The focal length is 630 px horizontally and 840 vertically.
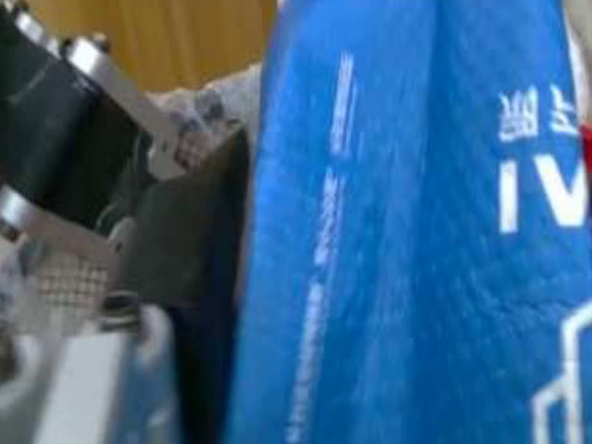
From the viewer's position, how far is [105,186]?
5.56 inches

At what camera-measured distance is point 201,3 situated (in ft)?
2.355

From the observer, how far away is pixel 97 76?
0.137m

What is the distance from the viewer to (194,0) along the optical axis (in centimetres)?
70.9

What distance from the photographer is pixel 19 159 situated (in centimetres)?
13.3

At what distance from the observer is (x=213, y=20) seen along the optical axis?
738 mm

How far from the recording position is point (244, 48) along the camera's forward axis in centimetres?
77.7

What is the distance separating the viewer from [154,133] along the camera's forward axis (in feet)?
0.492

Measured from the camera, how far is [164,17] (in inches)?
26.75
